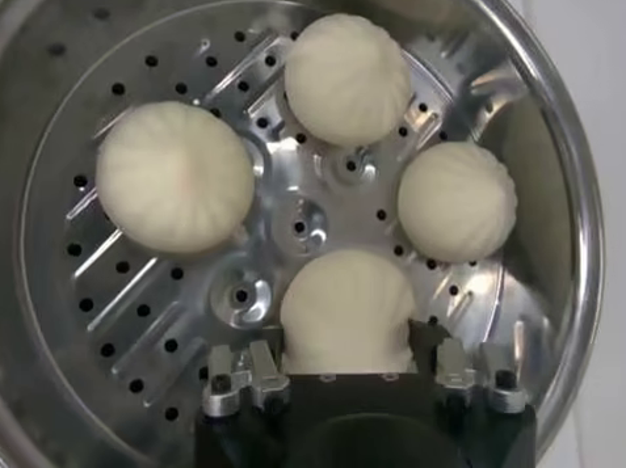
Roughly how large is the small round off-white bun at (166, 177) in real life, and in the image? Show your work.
True size: about 7.2 cm
Edge pixels: (96, 177), (253, 177)
Size in pixels = 253 - 96 = 157 px
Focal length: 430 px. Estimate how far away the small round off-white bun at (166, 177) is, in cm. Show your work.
Depth = focal length * true size / size in pixels = 430 * 7.2 / 157 = 19.7 cm
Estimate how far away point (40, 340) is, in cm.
19.8
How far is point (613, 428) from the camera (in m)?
0.423
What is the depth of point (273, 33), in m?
0.265
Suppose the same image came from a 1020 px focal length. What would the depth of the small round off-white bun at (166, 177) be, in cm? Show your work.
Depth = focal length * true size / size in pixels = 1020 * 7.2 / 157 = 46.8 cm
